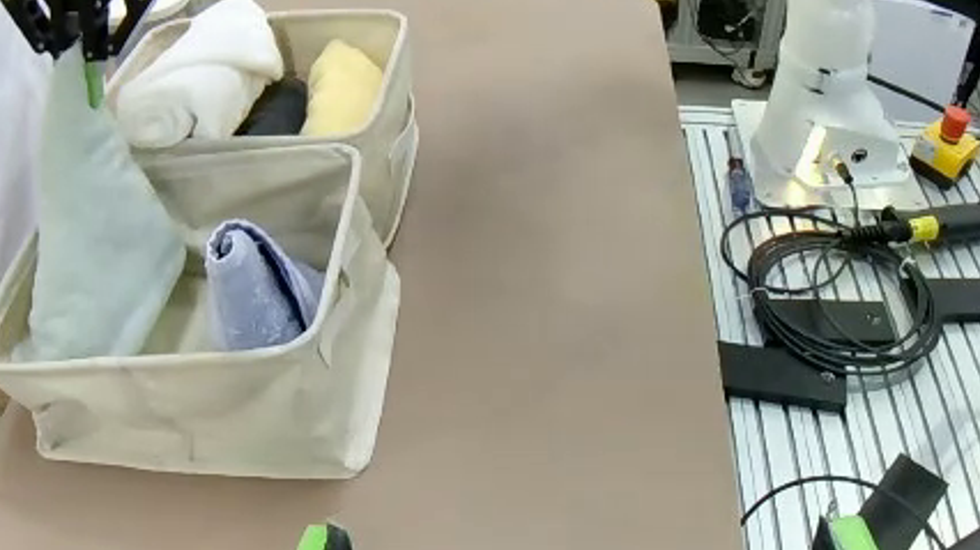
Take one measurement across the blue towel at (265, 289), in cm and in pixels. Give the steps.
Real size: about 7.3 cm
Edges: (260, 228), (271, 347)
Apparent size = sqrt((271 - 260)^2 + (347 - 228)^2) = 120 px
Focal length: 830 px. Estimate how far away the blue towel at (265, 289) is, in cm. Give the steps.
Distance = focal length * real size / apparent size = 830 * 7.3 / 120 = 50.5 cm
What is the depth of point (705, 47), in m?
2.588
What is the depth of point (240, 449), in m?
0.550
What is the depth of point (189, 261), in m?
0.682
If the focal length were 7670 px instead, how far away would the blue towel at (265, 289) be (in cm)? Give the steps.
Distance = focal length * real size / apparent size = 7670 * 7.3 / 120 = 466.6 cm
